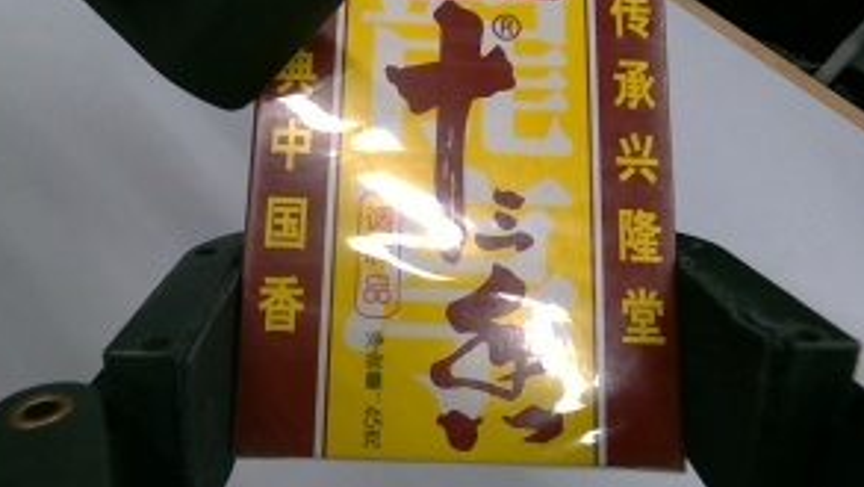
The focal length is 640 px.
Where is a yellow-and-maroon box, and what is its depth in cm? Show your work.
Position in the image: (461, 320)
Edge pixels: (255, 171), (670, 171)
Apparent span = 670 − 255 = 415 px
Real span ≈ 5.3 cm
Distance = focal length × real span / apparent span = 640 × 5.3 / 415 = 8.2 cm
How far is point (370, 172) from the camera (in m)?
0.082
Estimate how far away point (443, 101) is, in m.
0.084
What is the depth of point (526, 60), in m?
0.085
